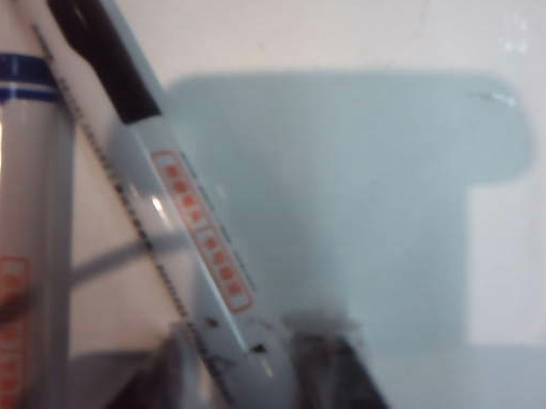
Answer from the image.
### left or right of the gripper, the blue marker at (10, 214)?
left

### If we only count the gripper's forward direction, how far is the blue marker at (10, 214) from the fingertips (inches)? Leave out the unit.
0.3

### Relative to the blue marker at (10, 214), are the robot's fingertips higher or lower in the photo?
lower

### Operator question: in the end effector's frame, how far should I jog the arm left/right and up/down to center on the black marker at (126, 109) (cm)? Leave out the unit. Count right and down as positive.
-2.5, -4.0

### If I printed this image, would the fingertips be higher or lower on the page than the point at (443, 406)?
higher

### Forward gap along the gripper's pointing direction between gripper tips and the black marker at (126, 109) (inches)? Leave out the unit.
0.8

